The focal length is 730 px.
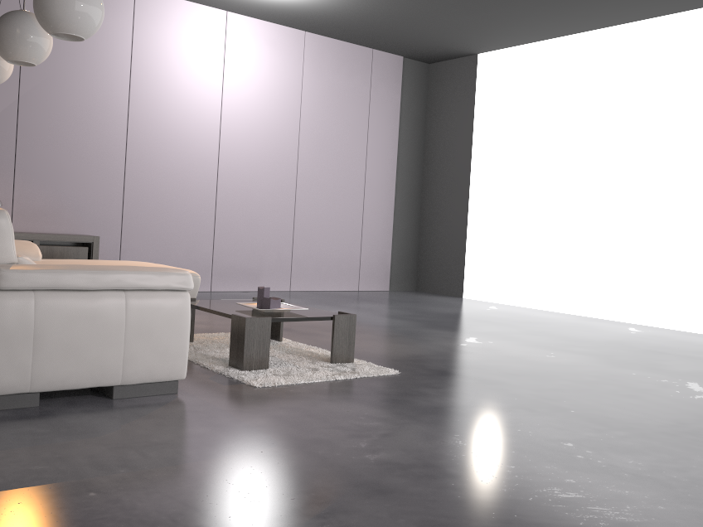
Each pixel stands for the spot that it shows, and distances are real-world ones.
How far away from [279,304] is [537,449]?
187 centimetres

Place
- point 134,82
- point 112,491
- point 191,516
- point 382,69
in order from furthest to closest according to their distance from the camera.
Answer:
point 382,69, point 134,82, point 112,491, point 191,516

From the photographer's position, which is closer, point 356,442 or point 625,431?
point 356,442

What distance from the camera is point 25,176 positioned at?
669 cm

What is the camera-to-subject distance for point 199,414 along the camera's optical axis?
9.45 feet

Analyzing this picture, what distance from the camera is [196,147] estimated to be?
7677 millimetres

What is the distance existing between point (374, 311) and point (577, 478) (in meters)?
4.62

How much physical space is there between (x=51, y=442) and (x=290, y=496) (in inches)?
34.9

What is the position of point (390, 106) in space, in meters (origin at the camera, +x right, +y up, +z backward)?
(0.49, 1.98, -9.20)

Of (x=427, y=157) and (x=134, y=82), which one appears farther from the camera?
(x=427, y=157)

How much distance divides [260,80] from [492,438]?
6128 mm

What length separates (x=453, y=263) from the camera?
918 centimetres

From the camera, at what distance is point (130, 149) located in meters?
7.25

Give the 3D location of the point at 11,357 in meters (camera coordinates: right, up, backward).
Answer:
(-1.26, -0.35, -2.76)

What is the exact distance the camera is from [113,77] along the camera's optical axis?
7.10m

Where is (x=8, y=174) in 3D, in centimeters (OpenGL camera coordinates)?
(-307, 80, -661)

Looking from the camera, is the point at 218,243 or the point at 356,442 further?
the point at 218,243

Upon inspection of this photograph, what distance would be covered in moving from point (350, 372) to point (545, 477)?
1631mm

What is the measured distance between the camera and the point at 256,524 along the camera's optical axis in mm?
1863

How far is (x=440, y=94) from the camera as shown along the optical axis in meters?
9.41

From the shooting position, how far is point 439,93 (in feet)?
30.9

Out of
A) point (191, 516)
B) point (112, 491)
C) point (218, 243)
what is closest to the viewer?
point (191, 516)

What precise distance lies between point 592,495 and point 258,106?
6584mm
